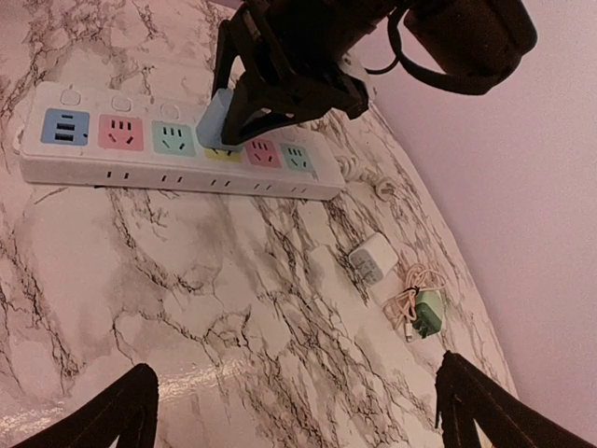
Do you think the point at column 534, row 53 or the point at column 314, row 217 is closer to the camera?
The point at column 314, row 217.

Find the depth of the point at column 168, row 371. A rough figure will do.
175 mm.

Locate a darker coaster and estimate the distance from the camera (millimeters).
No darker coaster in view.

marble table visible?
Yes.

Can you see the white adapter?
Yes.

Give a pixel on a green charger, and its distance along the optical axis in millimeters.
column 427, row 313, 322 mm

